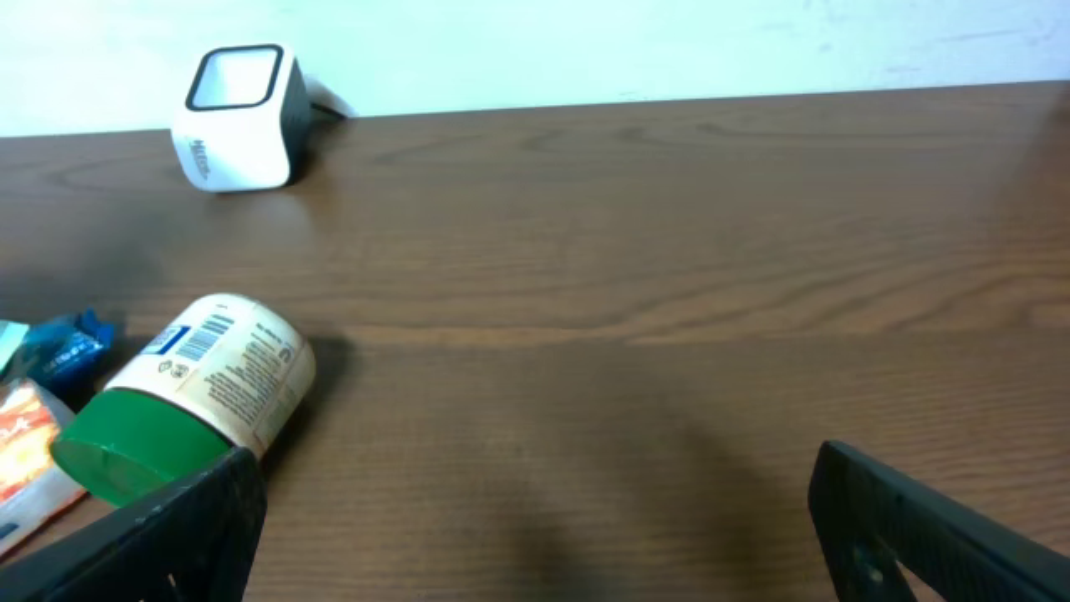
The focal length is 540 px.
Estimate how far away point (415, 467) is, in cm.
24.1
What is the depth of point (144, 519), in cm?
6.7
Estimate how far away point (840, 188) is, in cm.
39.9
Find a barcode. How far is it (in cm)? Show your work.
Position in the image: (218, 325)
Edge pixels: (187, 357), (225, 316)
Apparent span = sqrt((225 - 187)**2 + (357 - 316)**2) = 56 px
Real span ~ 2.2 cm
Distance = focal length * real span / apparent span = 540 * 2.2 / 56 = 21.2 cm
